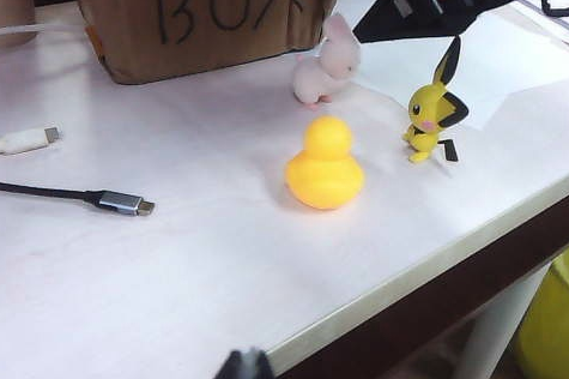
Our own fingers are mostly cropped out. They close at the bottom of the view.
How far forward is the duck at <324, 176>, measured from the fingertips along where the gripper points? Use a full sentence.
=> Measured along the approach axis, the fingertips are short of the duck at <324, 176> by 18.8 centimeters.
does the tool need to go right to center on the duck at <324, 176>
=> Yes
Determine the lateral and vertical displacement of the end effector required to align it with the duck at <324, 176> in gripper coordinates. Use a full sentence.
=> The in-plane displacement from the gripper axis to the duck at <324, 176> amounts to 1.8 centimeters right and 7.6 centimeters down.
